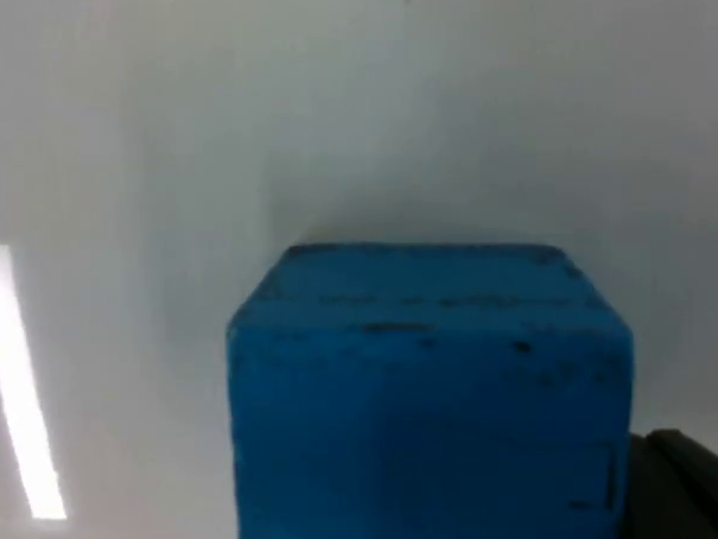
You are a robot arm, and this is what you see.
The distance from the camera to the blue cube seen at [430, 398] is 89 millimetres.
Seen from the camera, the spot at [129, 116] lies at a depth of 135 millimetres.
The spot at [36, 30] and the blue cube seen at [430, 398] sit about 99 millimetres from each other.
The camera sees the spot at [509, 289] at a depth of 104 millimetres.
